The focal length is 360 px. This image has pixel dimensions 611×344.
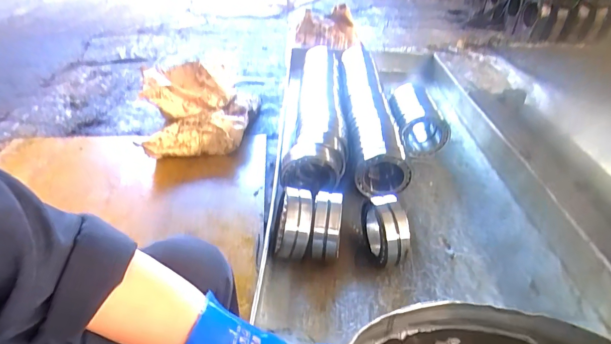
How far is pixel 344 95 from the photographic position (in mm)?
1361

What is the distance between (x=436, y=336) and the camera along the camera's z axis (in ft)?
1.793

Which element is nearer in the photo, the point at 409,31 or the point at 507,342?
the point at 507,342

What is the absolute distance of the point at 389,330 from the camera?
0.518 metres

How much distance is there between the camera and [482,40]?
239.6 cm

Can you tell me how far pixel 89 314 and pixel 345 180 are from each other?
82.1 centimetres

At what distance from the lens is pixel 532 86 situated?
1846 mm

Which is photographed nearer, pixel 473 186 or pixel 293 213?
pixel 293 213

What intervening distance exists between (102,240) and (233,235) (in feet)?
2.510

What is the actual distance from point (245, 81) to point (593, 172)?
1501 mm

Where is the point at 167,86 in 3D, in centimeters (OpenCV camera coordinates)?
(-54.8, -34.2, 143.6)

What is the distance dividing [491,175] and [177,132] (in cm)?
106.9

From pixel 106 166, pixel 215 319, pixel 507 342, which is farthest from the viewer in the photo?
pixel 106 166

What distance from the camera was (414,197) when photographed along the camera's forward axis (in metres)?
1.013

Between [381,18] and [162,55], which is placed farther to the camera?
[381,18]

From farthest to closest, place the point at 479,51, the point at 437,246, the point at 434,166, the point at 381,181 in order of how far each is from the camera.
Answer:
the point at 479,51, the point at 434,166, the point at 381,181, the point at 437,246

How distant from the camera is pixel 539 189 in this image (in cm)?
97.7

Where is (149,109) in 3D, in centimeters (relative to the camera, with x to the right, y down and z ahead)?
(-71.7, -28.8, 166.2)

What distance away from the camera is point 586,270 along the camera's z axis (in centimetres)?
77.2

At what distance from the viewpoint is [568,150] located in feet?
3.950

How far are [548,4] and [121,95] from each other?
260.9 cm

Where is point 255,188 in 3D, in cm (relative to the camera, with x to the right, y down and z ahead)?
(-17.1, 5.5, 123.0)

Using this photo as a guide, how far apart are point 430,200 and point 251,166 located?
0.654 meters
